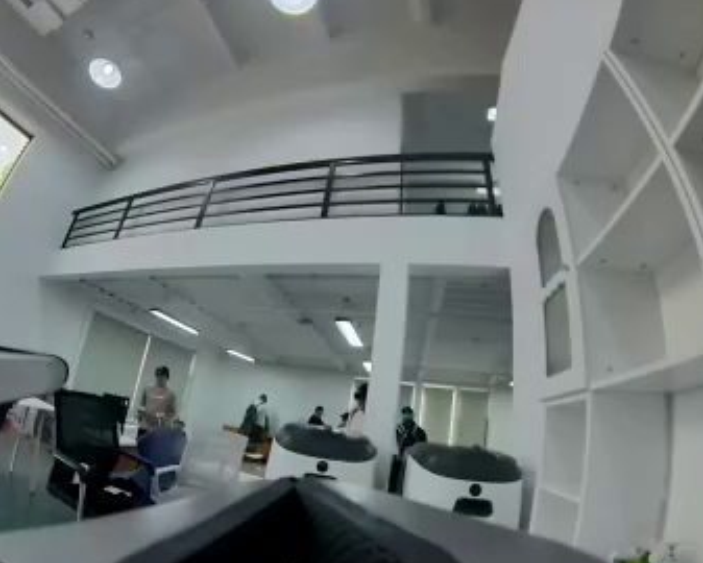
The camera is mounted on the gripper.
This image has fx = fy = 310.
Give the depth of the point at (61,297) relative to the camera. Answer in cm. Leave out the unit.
385.4
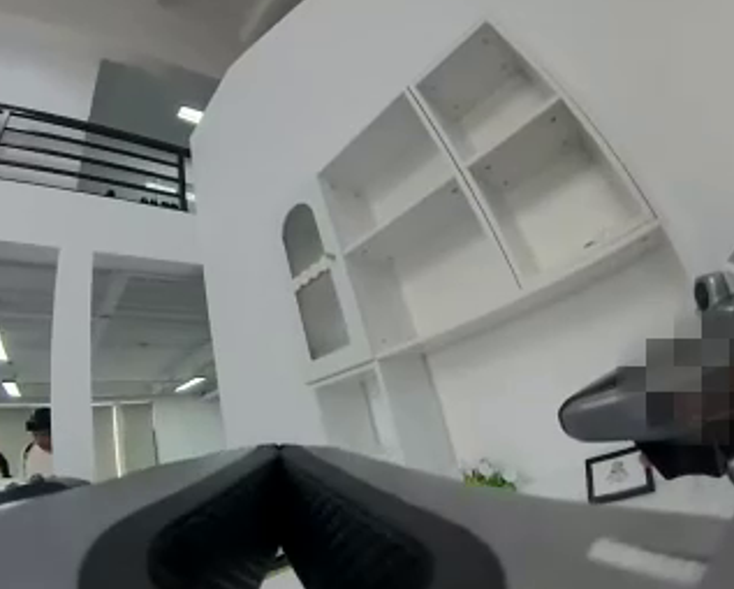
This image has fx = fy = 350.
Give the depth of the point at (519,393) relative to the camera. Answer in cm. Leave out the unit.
93.9
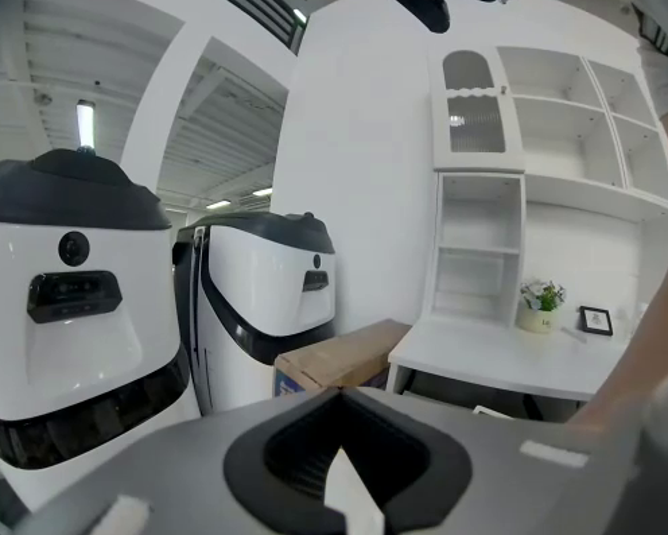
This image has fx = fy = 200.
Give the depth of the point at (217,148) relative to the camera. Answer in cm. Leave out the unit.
276.6
